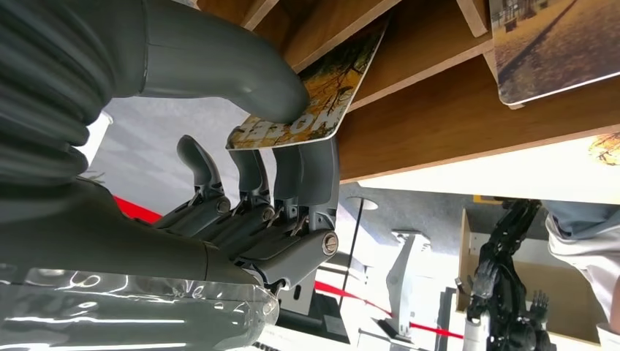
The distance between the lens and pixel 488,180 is 39.7cm.
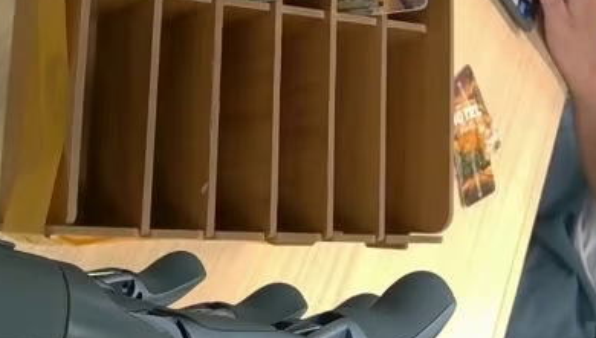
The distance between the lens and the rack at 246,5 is 26.8cm.
